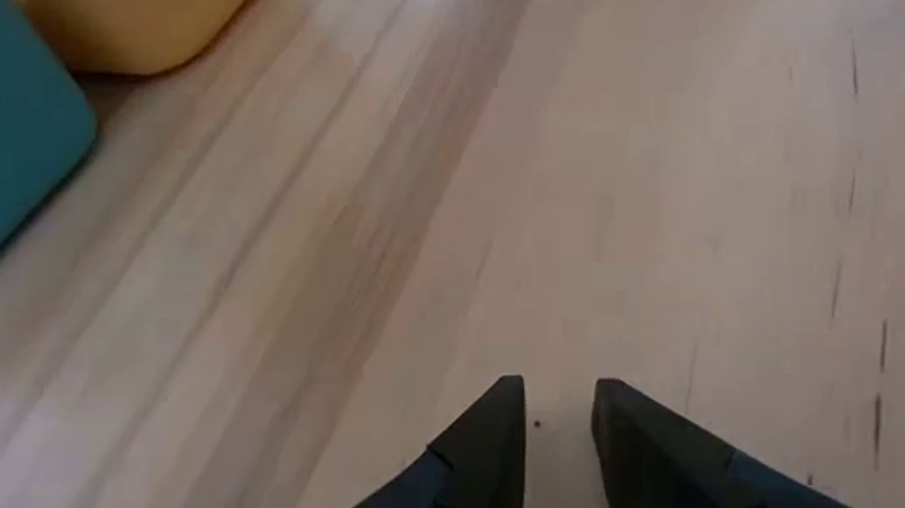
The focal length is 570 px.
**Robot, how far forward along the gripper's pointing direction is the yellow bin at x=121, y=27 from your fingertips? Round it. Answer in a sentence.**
The forward distance from the fingertips along the gripper's pointing direction to the yellow bin at x=121, y=27 is 12 centimetres.

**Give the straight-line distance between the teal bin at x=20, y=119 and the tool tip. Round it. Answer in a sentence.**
Measured from the fingertips, the teal bin at x=20, y=119 is 18 centimetres away.

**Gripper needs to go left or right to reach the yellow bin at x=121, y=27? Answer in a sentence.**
The side of the gripper that the yellow bin at x=121, y=27 is on is the left.

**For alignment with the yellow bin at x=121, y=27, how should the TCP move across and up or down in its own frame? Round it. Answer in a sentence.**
The sideways and vertical offset from the gripper's axis to the yellow bin at x=121, y=27 is 14 centimetres left and 8 centimetres up.

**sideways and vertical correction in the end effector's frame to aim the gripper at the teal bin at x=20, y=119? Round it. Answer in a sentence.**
Aligning the claw with the teal bin at x=20, y=119 in the end effector's frame takes 16 centimetres left and 5 centimetres up.

